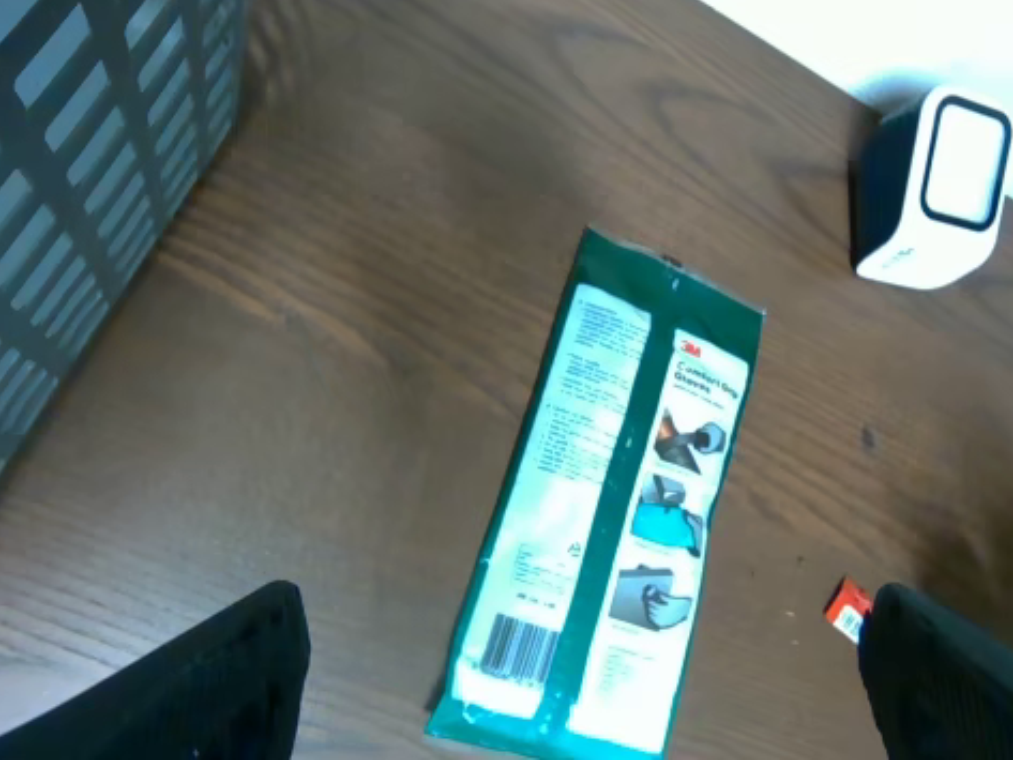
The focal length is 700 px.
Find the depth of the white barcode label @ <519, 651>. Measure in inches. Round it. around 14 in
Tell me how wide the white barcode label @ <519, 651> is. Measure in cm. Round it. around 3 cm
